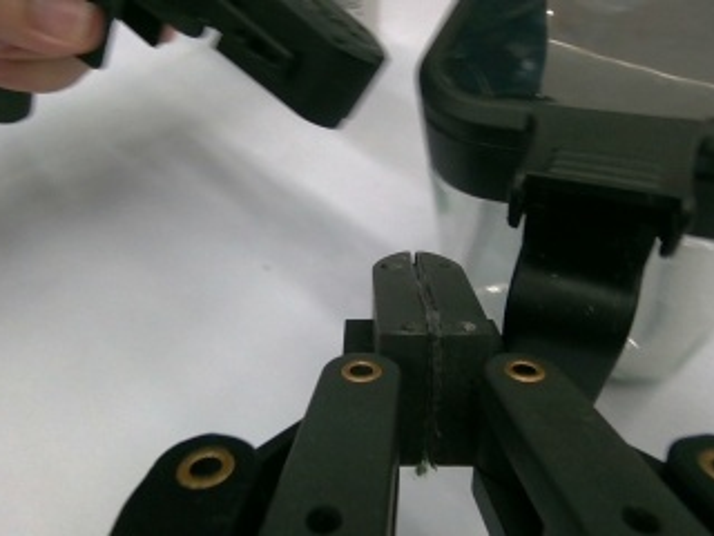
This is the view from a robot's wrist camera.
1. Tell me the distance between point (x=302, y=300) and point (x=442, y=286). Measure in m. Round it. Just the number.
0.09
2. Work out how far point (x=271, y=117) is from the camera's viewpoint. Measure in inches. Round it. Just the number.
9
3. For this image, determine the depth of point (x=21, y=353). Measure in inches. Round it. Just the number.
7
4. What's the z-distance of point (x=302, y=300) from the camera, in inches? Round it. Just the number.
7
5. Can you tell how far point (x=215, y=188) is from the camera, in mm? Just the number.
214
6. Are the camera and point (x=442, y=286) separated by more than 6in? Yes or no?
no
